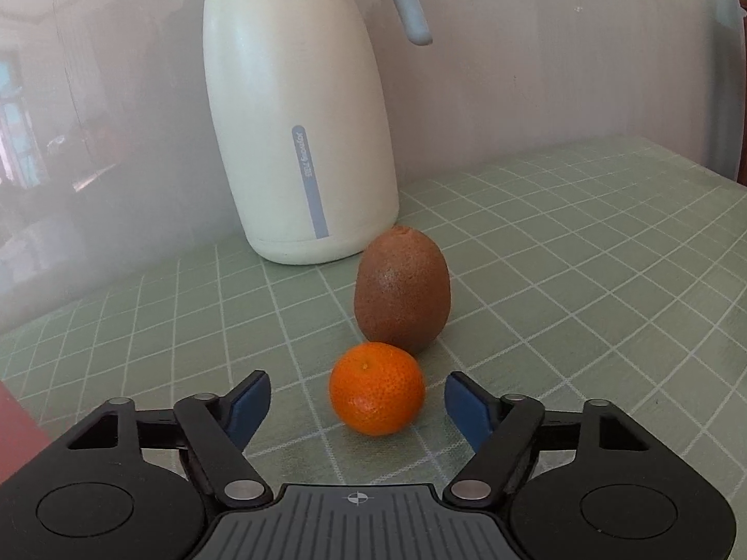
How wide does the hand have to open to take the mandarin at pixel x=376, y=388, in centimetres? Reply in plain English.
Close to 3.8 cm.
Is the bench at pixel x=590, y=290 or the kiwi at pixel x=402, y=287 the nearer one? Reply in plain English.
That would be the kiwi.
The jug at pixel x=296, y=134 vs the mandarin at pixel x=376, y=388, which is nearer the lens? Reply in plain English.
The mandarin is nearer the lens.
